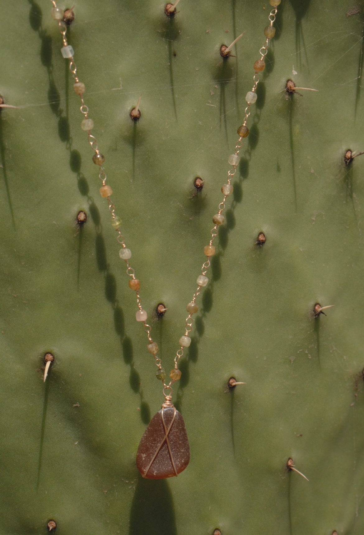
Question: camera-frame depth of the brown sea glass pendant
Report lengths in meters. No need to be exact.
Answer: Its depth is about 0.26 m.

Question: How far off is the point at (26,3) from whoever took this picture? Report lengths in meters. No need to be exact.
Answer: Around 0.25 m.

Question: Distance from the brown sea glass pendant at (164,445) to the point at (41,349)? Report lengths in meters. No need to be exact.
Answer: The distance is about 0.06 m.

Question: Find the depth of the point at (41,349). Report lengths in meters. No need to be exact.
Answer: Around 0.26 m.

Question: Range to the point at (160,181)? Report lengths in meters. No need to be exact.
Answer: Roughly 0.27 m.

